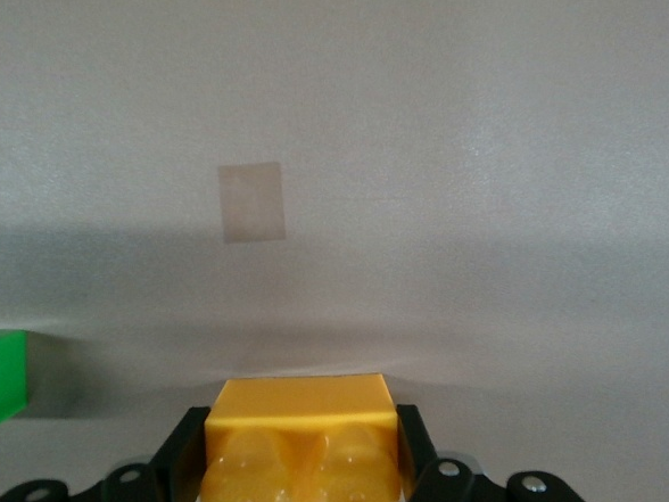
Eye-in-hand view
<question>What's the depth of the yellow block at 304,446 in this frame? Roughly is fine.</question>
<answer>5 inches from the camera.</answer>
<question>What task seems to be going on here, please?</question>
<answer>A gripper seems to be picking up or moving a yellow toy block.</answer>
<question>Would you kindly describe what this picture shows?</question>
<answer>A yellow toy block with rounded studs sits between black gripper fingers over a plain grey surface with a small brownish square on it, and part of a green object shows at the left edge.</answer>
<question>what is distance of the point at 440,324 to the camera
Roughly is fine.</question>
<answer>Depth: 7 inches.</answer>
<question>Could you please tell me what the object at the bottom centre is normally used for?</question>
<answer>Building things in play</answer>
<question>Estimate how far from the lens the point at 46,344 is. Roughly is fine.</question>
<answer>That's 7 inches.</answer>
